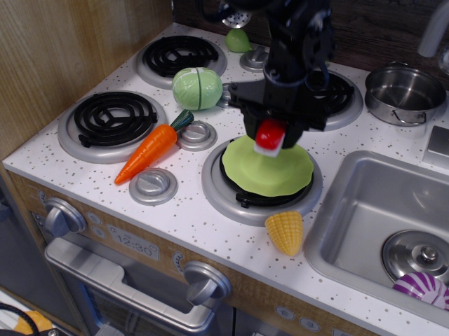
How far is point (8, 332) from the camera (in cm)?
26.2
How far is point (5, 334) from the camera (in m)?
0.262
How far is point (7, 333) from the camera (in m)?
0.262
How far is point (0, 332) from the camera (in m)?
0.262
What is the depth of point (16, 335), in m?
0.261
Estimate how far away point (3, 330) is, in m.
0.263
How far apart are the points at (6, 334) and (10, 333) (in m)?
0.002
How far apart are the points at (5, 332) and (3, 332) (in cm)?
0.2
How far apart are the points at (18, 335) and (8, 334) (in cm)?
0.7
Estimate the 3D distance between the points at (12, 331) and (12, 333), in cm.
0.1
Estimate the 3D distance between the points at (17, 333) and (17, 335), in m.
0.002
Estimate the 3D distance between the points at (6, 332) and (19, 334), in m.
0.009
